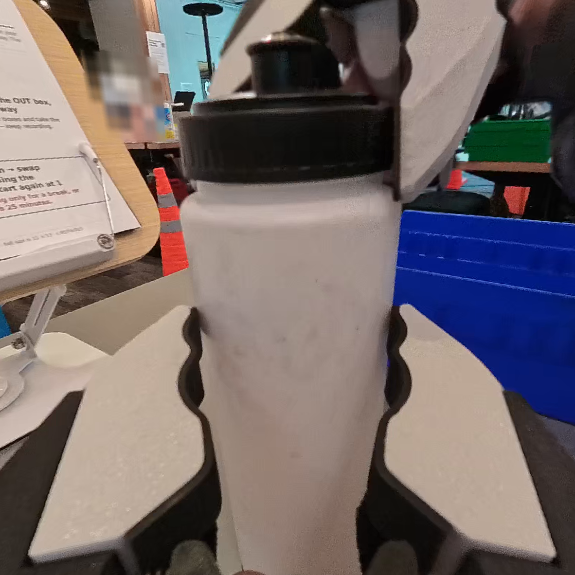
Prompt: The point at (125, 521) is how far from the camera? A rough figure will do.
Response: 6 cm.

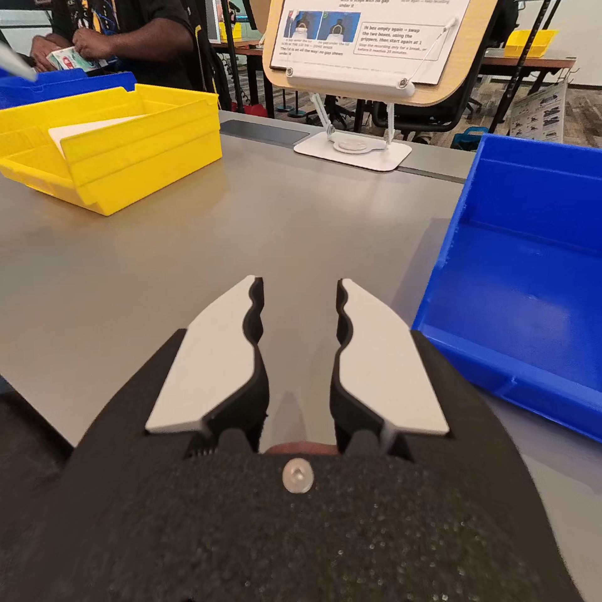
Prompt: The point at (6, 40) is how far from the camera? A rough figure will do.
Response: 256 cm.

